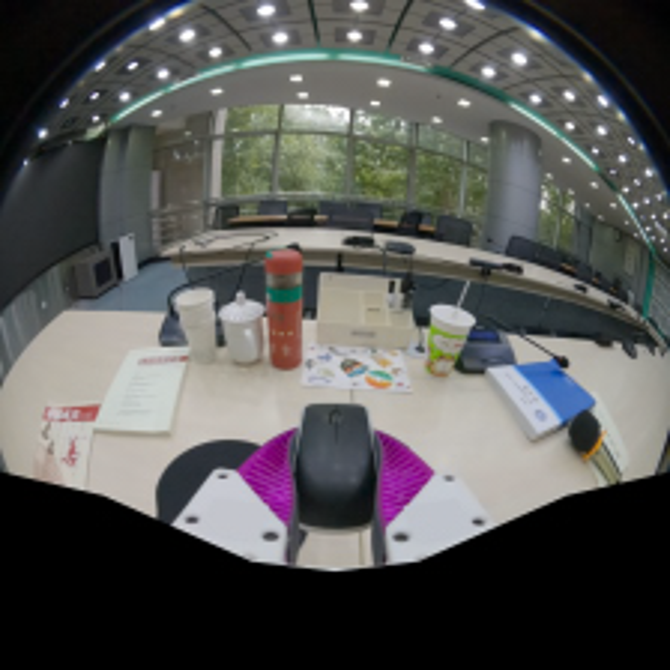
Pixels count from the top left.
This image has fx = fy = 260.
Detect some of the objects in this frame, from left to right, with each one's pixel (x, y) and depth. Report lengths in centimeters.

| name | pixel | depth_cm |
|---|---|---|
| white paper booklet | [142, 396] | 37.8 |
| white paper cup | [192, 306] | 43.5 |
| white paper cup | [201, 339] | 47.8 |
| white lidded mug | [243, 318] | 45.6 |
| red thermos bottle | [282, 267] | 41.8 |
| colorful sticker sheet | [324, 366] | 52.7 |
| beige storage box | [354, 309] | 61.1 |
| white paper cup | [450, 327] | 44.0 |
| blue white book | [542, 396] | 41.2 |

